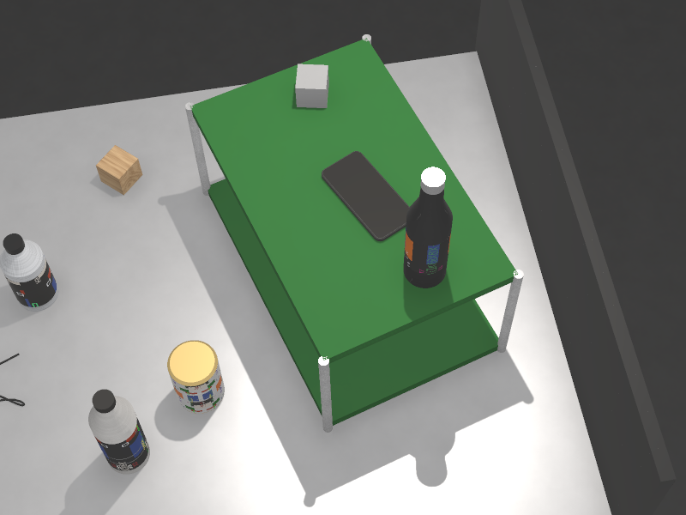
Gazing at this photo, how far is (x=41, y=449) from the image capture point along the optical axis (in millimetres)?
1802

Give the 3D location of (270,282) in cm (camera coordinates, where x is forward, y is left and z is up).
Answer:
(192.1, 11.6, -4.1)

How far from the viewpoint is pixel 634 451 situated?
158.0 cm

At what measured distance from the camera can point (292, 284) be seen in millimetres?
1666

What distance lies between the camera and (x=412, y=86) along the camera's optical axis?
84.14 inches

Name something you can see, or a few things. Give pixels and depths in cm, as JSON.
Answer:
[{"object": "phone", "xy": [367, 195], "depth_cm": 172.9}, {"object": "bottle", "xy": [428, 233], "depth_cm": 153.7}]

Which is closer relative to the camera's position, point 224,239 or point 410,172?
point 410,172

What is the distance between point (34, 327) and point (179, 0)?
1611mm

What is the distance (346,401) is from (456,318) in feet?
0.735

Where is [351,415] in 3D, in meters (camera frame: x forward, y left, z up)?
(1.813, -0.012, -0.238)

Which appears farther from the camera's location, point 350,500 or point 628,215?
point 628,215

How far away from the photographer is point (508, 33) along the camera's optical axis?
1914 millimetres

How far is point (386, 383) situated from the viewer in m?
1.830

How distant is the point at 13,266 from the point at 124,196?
0.276 meters

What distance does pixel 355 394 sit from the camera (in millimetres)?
1822

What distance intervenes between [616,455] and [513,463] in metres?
0.173

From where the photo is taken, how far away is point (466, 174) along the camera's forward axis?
80.35 inches

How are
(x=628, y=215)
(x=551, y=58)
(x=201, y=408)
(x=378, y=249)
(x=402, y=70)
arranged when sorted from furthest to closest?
(x=551, y=58), (x=628, y=215), (x=402, y=70), (x=201, y=408), (x=378, y=249)
